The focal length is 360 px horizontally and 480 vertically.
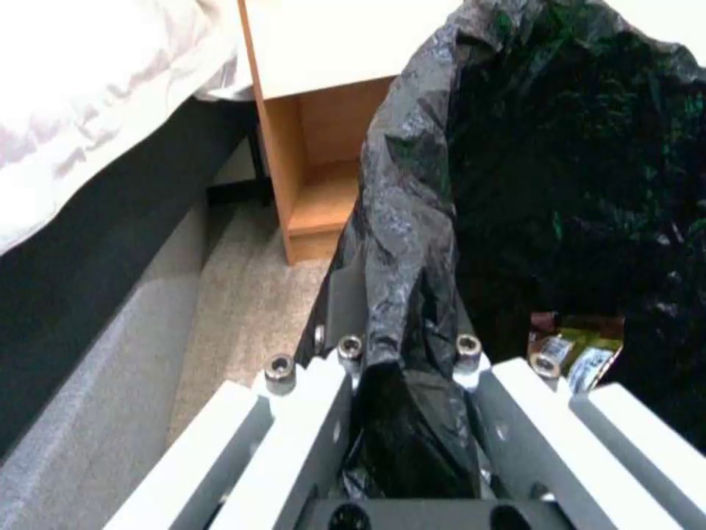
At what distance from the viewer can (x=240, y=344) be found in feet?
2.109

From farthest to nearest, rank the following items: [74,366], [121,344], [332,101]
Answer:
1. [332,101]
2. [121,344]
3. [74,366]

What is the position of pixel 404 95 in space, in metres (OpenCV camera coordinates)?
(0.021, -0.050, 0.143)

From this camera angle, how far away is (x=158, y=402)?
0.505 metres

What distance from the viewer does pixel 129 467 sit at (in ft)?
1.351

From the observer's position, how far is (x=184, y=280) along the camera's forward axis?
0.684m

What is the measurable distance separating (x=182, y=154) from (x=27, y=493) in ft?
1.280

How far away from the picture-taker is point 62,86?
28.5cm

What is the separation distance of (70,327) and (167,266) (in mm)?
243

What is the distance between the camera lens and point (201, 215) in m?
0.917

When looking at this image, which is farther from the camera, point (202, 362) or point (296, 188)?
point (296, 188)

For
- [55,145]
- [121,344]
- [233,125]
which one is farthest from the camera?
[233,125]

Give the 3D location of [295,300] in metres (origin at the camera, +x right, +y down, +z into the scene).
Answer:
(-0.112, 0.054, 0.711)

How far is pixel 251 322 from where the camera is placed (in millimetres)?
687

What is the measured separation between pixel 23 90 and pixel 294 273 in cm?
54.9

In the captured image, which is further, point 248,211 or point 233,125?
point 248,211

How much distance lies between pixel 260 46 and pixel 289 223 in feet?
0.893

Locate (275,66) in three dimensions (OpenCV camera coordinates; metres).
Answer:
(-0.137, -0.266, 0.643)

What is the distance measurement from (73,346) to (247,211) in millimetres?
700

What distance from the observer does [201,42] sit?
0.474m

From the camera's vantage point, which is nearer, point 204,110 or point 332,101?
point 204,110

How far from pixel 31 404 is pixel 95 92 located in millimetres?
215

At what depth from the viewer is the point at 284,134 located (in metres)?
0.801
